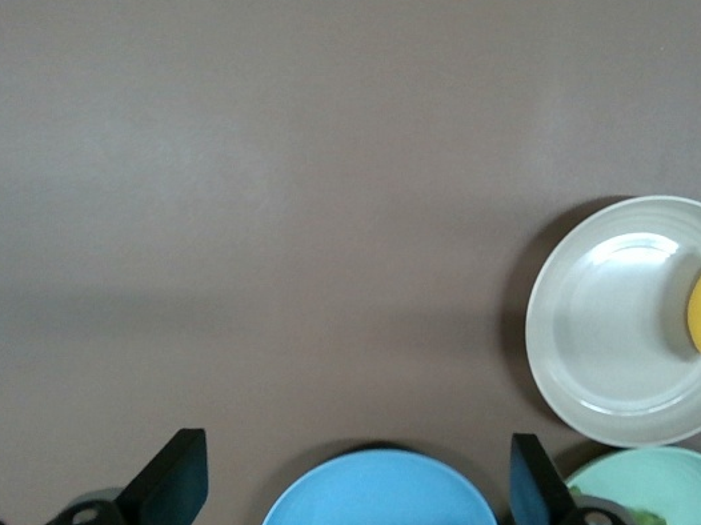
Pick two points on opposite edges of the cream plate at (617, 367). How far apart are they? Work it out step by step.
Physical span ≈ 19.7 cm
Edge pixels: (635, 445), (649, 196)
Apparent span = √((649 - 635)² + (445 - 196)²) = 249 px
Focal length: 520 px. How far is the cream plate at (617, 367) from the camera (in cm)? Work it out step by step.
Distance from the camera = focal length · physical span / apparent span = 520 · 19.7 / 249 = 41.1 cm
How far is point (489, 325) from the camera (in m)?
0.411
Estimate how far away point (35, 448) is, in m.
0.399
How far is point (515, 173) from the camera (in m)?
0.397
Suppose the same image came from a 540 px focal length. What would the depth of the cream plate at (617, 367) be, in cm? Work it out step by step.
Distance from the camera = focal length · physical span / apparent span = 540 · 19.7 / 249 = 42.7 cm
